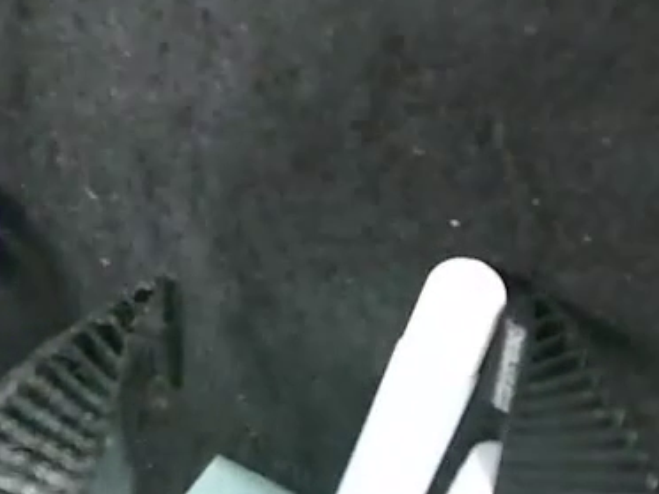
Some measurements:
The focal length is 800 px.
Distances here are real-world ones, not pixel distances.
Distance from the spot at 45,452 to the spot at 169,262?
roughly 5.3 centimetres
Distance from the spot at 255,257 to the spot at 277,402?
roughly 2.7 centimetres
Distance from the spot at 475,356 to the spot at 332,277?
roughly 2.6 centimetres
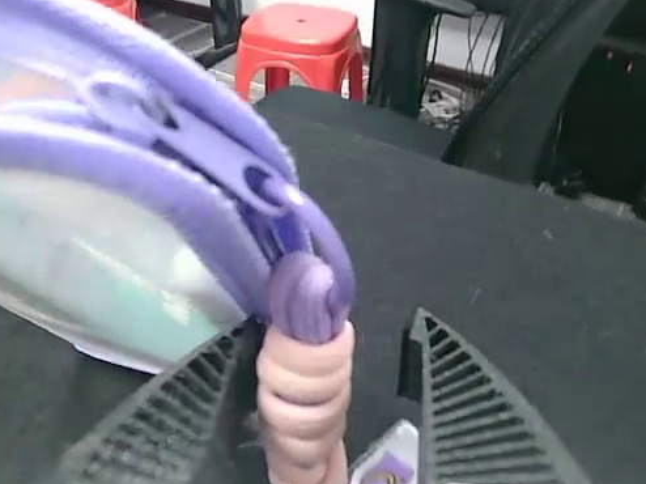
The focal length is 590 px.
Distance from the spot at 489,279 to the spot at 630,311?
roughly 6.4 centimetres
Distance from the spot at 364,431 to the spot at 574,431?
roughly 8.2 centimetres
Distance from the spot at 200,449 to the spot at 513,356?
roughly 20.1 centimetres
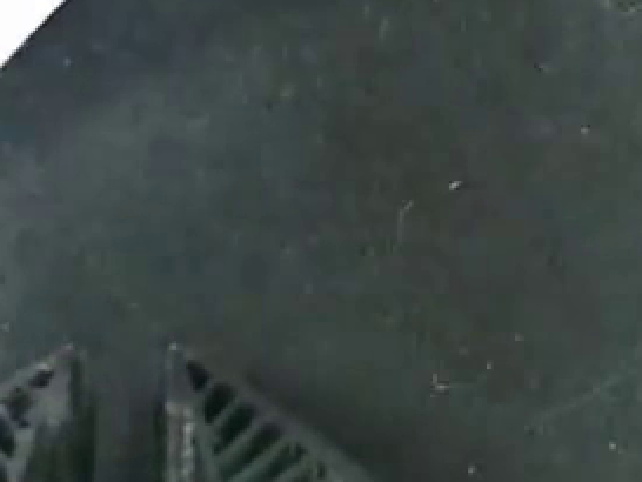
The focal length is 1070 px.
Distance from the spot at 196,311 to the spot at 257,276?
roughly 1.0 centimetres
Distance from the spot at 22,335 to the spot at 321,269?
roughly 4.1 centimetres
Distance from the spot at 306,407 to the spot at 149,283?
roughly 2.8 centimetres
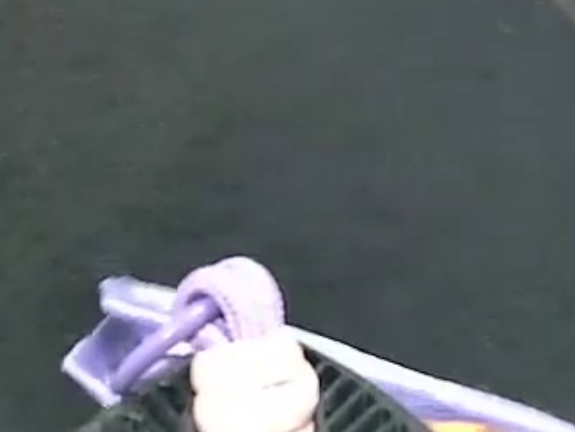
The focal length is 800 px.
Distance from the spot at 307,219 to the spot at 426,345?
roughly 8.1 centimetres
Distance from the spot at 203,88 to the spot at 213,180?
roughly 4.9 centimetres
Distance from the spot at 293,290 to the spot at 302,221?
roughly 3.4 centimetres
